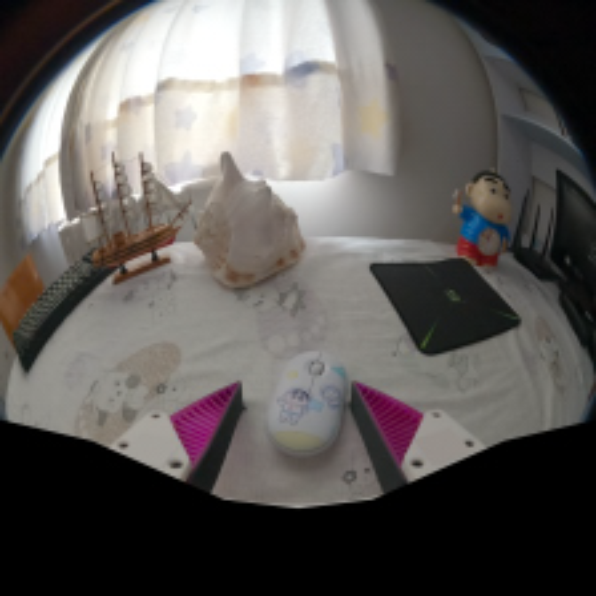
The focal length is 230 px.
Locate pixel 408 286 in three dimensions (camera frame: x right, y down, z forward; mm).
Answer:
(174, -17, 340)

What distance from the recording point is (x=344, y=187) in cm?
62.9

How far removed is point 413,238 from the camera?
711 millimetres

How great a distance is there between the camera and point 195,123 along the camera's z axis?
463mm

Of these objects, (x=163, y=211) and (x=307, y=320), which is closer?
(x=307, y=320)

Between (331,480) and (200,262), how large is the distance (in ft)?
1.283

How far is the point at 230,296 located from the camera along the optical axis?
1.047 ft

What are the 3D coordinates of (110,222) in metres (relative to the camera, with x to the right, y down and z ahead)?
(-0.328, -0.131, 0.287)

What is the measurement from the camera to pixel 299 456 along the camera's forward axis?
0.145 metres

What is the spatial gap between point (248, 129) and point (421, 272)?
509 mm

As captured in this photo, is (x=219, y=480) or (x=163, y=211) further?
(x=163, y=211)

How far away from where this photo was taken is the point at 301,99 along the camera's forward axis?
0.381 m

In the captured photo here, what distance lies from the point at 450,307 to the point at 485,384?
13.9 cm

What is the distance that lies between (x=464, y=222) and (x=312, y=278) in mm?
389

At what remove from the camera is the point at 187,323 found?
275 mm

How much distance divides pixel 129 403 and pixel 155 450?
0.551 feet

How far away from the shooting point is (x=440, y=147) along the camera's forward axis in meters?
0.512

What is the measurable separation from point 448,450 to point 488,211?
0.479 metres

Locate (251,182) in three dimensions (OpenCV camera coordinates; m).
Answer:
(-0.072, -0.175, 0.321)

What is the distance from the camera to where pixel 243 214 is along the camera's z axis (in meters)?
0.298

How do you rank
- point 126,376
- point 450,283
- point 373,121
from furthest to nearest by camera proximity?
point 373,121 → point 450,283 → point 126,376

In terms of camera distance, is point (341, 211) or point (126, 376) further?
point (341, 211)

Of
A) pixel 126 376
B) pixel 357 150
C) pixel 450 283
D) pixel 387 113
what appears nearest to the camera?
pixel 126 376
